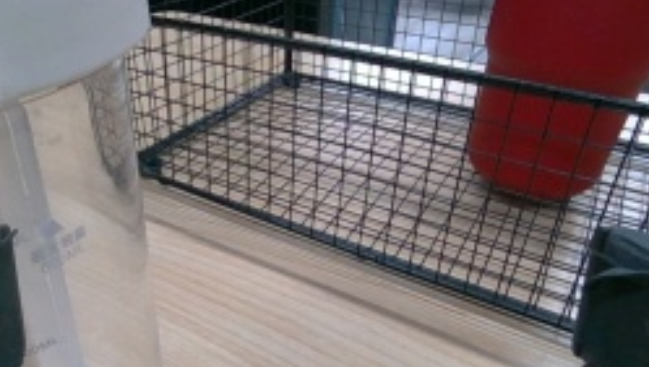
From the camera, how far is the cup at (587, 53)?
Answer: approximately 27.7 cm
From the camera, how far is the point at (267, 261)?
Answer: approximately 28.0 cm
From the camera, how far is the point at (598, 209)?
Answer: approximately 33.5 cm
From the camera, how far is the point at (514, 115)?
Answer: approximately 30.7 cm
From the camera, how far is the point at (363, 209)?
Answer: approximately 32.5 cm
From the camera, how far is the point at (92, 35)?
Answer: approximately 9.0 cm
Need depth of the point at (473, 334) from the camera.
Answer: approximately 24.5 cm
